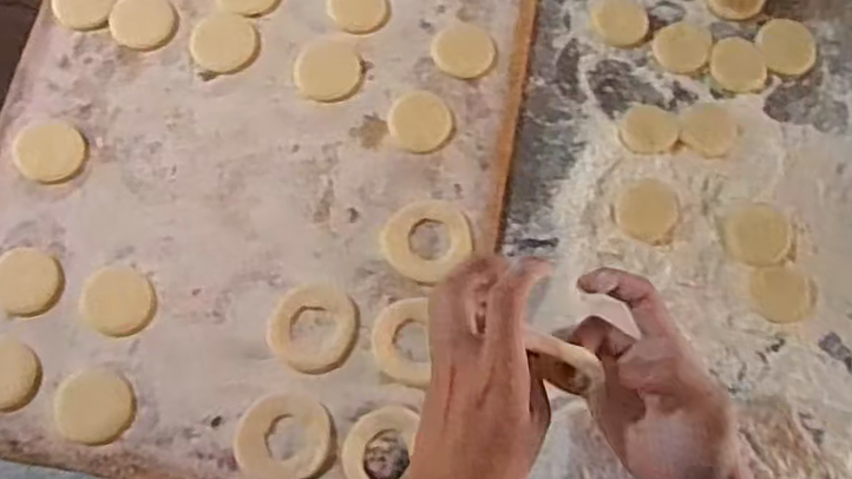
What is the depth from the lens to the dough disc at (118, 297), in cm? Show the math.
Opposite edges: (79, 301), (156, 301)
Actual span parallel to the image plane ≈ 6.1 cm
Span in pixels = 156 − 79 = 77 px
Focal length ≈ 770 px
Depth = focal length × actual span ÷ span in pixels = 770 × 6.1 ÷ 77 = 61.0 cm
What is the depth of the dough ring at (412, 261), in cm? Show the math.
Opposite edges: (379, 241), (472, 241)
Actual span parallel to the image plane ≈ 7.6 cm
Span in pixels = 472 − 379 = 93 px
Depth = focal length × actual span ÷ span in pixels = 770 × 7.6 ÷ 93 = 62.9 cm
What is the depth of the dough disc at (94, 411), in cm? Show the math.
Opposite edges: (53, 406), (135, 406)
Actual span parallel to the image plane ≈ 6.2 cm
Span in pixels = 135 − 53 = 82 px
Depth = focal length × actual span ÷ span in pixels = 770 × 6.2 ÷ 82 = 58.2 cm
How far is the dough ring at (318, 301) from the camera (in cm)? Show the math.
Opposite edges: (266, 327), (357, 327)
Actual span parallel to the image plane ≈ 7.1 cm
Span in pixels = 357 − 266 = 91 px
Depth = focal length × actual span ÷ span in pixels = 770 × 7.1 ÷ 91 = 60.1 cm
